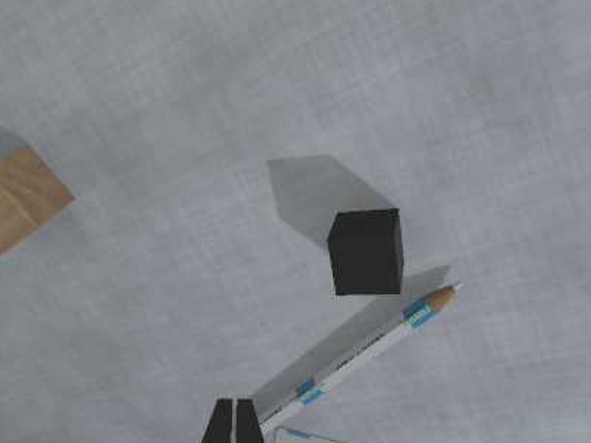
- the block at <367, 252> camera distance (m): 0.206
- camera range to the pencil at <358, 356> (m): 0.246
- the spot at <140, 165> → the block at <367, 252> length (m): 0.104
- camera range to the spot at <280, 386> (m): 0.276
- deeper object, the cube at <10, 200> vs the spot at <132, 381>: spot at <132, 381>
